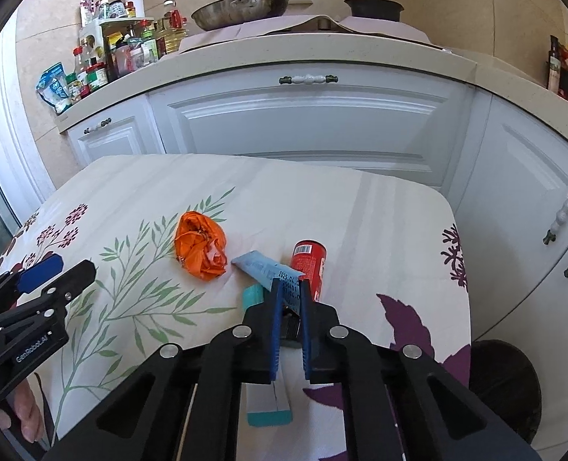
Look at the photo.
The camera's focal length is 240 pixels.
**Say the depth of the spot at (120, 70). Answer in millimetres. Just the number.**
440

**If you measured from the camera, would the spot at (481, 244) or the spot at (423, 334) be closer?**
spot at (423, 334)

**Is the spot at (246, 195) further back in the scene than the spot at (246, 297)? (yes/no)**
Yes.

